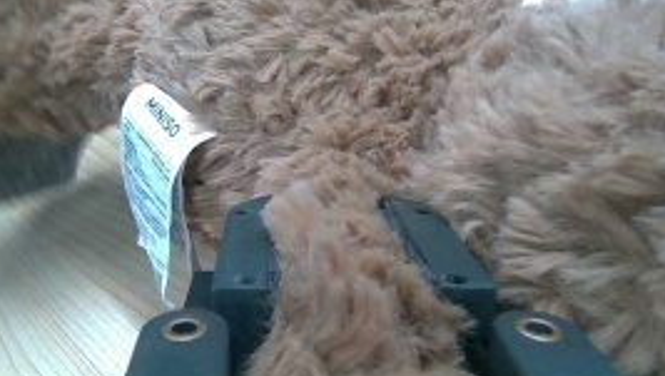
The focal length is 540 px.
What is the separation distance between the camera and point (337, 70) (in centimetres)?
12.6

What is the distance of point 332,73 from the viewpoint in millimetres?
127

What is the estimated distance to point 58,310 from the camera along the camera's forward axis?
0.222m

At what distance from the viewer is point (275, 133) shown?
0.127 metres

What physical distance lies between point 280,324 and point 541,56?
65 millimetres

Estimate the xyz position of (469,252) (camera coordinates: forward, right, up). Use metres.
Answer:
(0.085, 0.021, -0.010)

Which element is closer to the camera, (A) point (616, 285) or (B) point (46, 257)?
(A) point (616, 285)

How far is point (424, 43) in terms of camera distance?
0.409 ft

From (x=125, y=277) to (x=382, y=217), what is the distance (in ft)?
0.566

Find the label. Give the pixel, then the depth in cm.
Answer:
[163,180], 14.4 cm

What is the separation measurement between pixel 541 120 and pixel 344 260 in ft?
0.122

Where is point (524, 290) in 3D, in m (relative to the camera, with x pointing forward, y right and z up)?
(0.081, 0.028, -0.015)

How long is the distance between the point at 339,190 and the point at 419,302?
0.100 ft

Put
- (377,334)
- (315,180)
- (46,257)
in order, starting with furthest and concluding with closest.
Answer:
1. (46,257)
2. (315,180)
3. (377,334)

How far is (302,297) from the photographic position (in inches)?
2.94

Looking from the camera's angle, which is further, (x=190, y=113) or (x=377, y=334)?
(x=190, y=113)

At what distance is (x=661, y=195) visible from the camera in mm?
75

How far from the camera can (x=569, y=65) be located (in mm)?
93

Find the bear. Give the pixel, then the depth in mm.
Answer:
(354,334), 70 mm
